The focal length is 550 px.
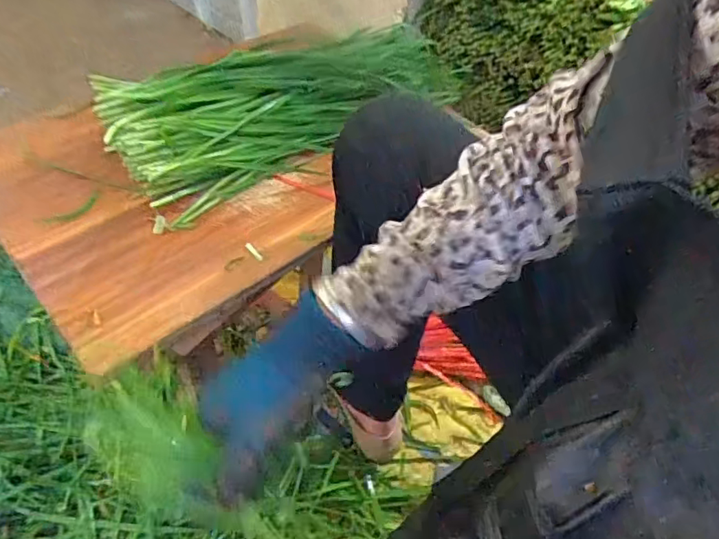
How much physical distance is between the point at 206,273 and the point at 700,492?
0.450m

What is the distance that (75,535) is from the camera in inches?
24.09

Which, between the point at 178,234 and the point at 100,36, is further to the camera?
the point at 100,36

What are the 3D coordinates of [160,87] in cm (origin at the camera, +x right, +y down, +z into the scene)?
(-22.3, -20.4, 61.6)

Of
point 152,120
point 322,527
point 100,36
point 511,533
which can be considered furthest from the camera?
point 100,36

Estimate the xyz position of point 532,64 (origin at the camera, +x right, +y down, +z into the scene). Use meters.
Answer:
(0.260, -0.309, 0.825)

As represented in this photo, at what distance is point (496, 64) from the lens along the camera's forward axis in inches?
33.55

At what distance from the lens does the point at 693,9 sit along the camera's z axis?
0.235 m

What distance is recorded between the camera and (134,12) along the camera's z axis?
45.52 inches

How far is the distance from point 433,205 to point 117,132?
0.392m

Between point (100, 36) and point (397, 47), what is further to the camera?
point (100, 36)

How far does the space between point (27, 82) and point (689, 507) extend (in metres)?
1.332

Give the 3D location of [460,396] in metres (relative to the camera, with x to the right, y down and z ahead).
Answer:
(0.144, 0.181, 0.783)

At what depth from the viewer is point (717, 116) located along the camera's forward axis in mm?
247

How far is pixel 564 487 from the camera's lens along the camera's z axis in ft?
1.010

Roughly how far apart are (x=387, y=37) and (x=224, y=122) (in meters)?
0.280

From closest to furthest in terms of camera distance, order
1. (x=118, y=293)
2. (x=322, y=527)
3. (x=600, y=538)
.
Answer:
1. (x=600, y=538)
2. (x=118, y=293)
3. (x=322, y=527)

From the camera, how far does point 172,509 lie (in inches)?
25.39

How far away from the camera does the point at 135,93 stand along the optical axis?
609 millimetres

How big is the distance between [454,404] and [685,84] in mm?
601

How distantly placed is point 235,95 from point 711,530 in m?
0.581

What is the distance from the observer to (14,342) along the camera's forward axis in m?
0.753

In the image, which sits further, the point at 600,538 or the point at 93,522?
the point at 93,522
